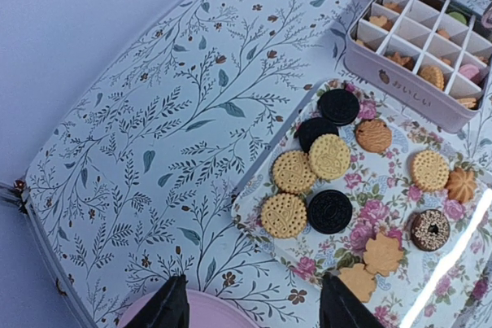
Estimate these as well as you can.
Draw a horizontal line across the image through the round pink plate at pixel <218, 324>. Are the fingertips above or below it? In the image, the fingertips are above the round pink plate at pixel <218, 324>.
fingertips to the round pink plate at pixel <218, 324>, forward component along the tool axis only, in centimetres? The round pink plate at pixel <218, 324>: 8.8 cm.
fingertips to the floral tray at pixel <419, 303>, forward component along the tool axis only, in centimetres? The floral tray at pixel <419, 303>: 7.2 cm.
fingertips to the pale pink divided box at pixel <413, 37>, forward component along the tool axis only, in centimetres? The pale pink divided box at pixel <413, 37>: 27.1 cm.
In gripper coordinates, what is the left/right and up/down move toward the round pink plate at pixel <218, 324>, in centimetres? In the gripper's frame, pointing the fingers straight at the round pink plate at pixel <218, 324> calls for a shift of 3.8 cm left and 19.2 cm down.
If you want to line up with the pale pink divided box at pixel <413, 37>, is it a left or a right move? I'm going with right.
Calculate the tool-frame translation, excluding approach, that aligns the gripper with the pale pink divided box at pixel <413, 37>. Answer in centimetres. The in-plane displacement from the gripper axis to the pale pink divided box at pixel <413, 37> amounts to 20.7 cm right and 9.0 cm up.
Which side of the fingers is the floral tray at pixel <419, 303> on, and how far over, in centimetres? Approximately 17.4 cm right.
